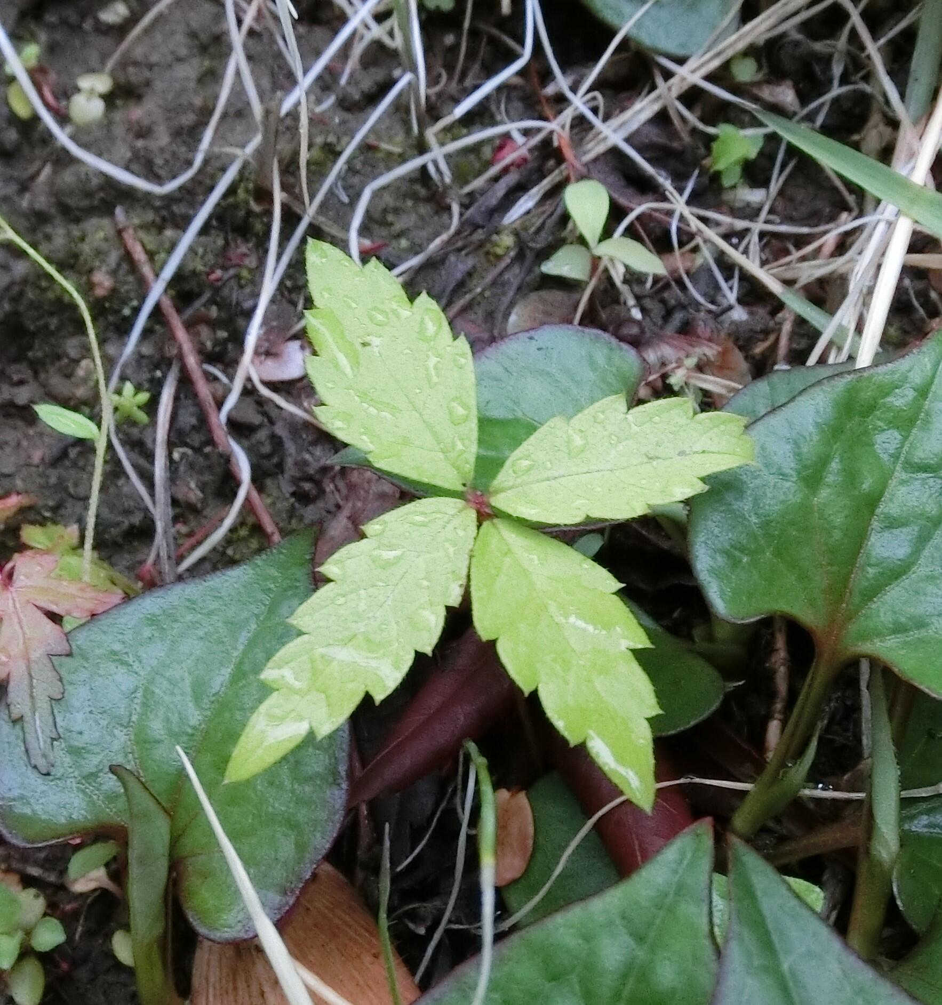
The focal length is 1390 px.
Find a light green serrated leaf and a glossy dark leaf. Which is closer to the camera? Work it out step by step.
Light green serrated leaf: at (569, 646), depth ≈ 19.7 cm
Glossy dark leaf: at (440, 717), depth ≈ 23.1 cm
Comparison: 19.7 < 23.1
Answer: light green serrated leaf
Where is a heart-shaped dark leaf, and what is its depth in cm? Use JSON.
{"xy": [543, 385], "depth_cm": 23.0}
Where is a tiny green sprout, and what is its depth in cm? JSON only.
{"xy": [591, 229], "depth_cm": 27.0}
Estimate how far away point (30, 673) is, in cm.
21.9
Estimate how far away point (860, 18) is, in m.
0.285
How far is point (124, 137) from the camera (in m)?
0.280
